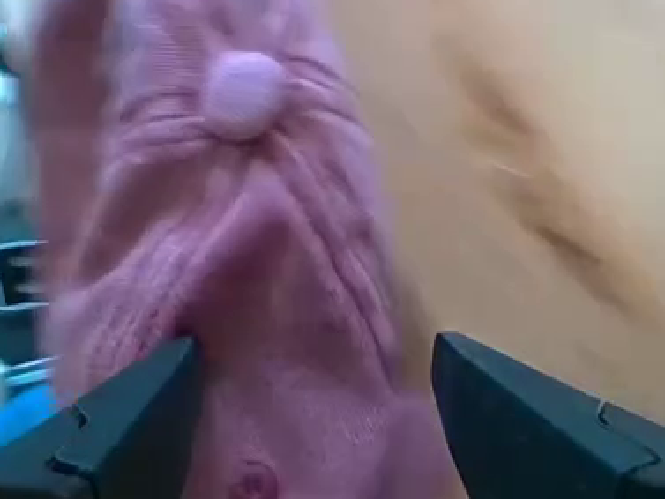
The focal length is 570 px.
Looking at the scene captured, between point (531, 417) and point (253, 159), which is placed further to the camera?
point (253, 159)

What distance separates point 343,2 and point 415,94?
3.4 centimetres

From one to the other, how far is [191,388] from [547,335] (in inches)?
2.84

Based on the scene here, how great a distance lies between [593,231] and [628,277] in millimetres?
10

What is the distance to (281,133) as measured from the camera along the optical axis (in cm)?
12.3

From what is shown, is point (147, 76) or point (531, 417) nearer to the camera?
point (531, 417)

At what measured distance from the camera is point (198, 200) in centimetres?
12.2

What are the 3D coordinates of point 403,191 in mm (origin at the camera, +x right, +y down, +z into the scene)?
(17, -14, 143)

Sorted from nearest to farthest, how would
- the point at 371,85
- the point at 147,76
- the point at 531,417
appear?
the point at 531,417 → the point at 147,76 → the point at 371,85

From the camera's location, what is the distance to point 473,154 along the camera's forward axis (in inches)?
5.01

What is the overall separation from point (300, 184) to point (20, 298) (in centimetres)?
26.3

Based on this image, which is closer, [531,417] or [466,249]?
[531,417]

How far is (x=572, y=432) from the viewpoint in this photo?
0.069 meters

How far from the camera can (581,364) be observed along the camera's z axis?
4.58 inches

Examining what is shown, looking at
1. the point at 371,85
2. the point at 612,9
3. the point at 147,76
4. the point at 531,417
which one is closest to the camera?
the point at 531,417

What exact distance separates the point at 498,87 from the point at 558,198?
26mm

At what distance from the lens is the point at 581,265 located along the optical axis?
0.114 m

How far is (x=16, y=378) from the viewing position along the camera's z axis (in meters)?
1.054

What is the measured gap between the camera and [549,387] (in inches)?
3.28

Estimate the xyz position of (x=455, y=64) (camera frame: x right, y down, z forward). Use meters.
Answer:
(0.026, -0.040, 0.128)

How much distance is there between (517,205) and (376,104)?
4.5 centimetres

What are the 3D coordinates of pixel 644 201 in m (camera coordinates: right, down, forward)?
(0.053, -0.008, 0.104)

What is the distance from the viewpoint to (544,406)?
0.251 ft
